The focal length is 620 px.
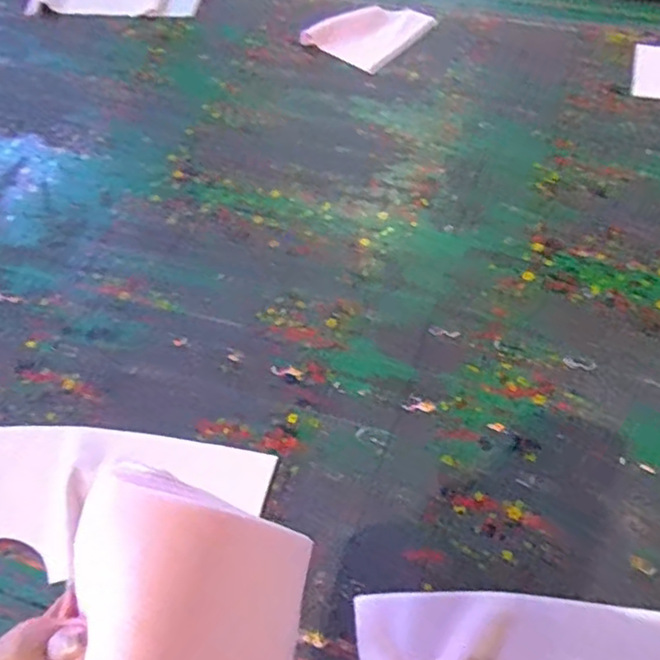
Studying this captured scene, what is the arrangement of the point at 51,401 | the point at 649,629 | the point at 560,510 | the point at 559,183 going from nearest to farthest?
the point at 649,629 < the point at 560,510 < the point at 51,401 < the point at 559,183

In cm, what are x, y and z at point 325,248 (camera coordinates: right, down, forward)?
(-0.5, -10.3, 79.5)

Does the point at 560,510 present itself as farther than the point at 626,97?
No

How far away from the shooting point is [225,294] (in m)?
0.773

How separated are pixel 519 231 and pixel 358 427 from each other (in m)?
0.330

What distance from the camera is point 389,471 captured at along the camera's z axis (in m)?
0.633

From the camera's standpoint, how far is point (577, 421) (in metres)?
0.633

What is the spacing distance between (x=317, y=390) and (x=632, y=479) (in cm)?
33.8

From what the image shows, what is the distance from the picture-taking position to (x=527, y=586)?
55.0 cm

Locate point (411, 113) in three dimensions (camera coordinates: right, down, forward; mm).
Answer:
(119, -313, 910)

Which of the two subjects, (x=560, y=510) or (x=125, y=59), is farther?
(x=125, y=59)

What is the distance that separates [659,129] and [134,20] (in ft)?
2.809

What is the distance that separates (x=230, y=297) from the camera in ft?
2.525

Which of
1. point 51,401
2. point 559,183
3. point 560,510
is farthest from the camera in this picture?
point 559,183

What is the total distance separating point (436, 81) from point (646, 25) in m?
0.356

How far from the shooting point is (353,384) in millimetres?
691

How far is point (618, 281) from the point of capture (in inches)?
28.50

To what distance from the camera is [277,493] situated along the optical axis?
24.70 inches

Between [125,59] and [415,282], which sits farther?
[125,59]

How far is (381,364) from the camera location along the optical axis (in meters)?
0.702

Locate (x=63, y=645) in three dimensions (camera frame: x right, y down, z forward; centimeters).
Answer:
(-11.3, 13.4, 26.4)

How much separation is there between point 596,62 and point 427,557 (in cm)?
77.4

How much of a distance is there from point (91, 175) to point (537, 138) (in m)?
0.619
